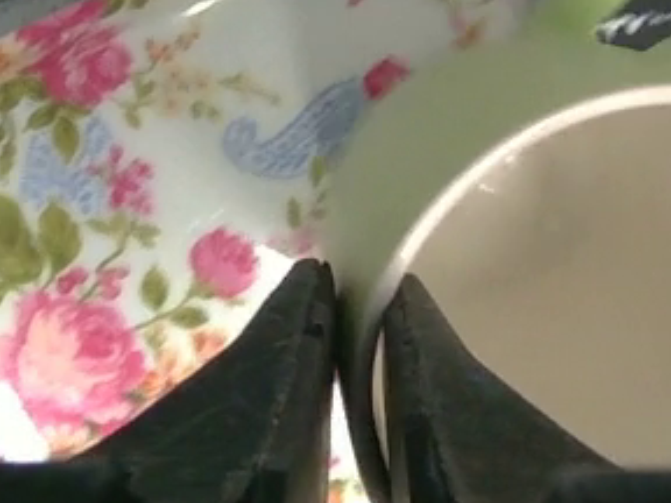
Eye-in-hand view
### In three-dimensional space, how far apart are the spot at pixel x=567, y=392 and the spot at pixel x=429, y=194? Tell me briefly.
I'd say 7.2 cm.

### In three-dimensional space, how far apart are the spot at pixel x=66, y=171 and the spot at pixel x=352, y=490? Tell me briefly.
I'd say 10.5 cm.

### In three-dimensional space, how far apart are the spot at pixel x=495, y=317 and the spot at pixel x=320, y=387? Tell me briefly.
I'd say 9.8 cm.

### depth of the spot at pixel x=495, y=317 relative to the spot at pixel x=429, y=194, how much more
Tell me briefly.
It's 6.9 cm farther away.

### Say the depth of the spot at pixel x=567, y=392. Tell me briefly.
It's 18.3 cm away.

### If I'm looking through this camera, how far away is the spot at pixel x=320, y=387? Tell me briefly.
That's 10.2 cm.

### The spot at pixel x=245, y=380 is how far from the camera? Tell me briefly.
9.9 cm, roughly.

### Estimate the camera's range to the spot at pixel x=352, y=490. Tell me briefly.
25.3 cm or so.

